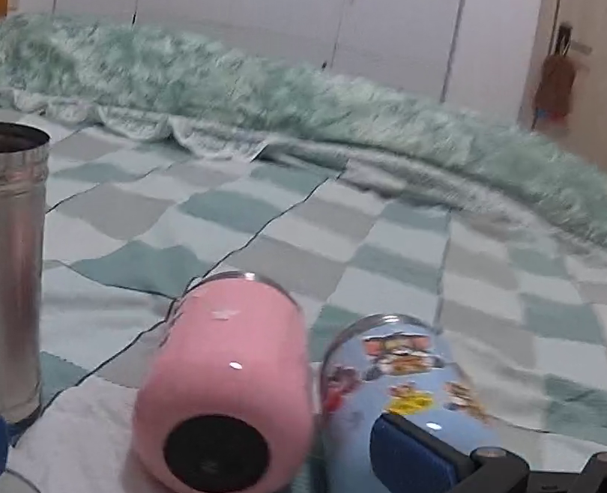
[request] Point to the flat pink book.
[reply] Not in view.
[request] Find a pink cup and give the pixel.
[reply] 227,395
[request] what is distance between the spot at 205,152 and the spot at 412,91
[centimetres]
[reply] 136.1 centimeters.
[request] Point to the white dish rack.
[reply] Not in the image.
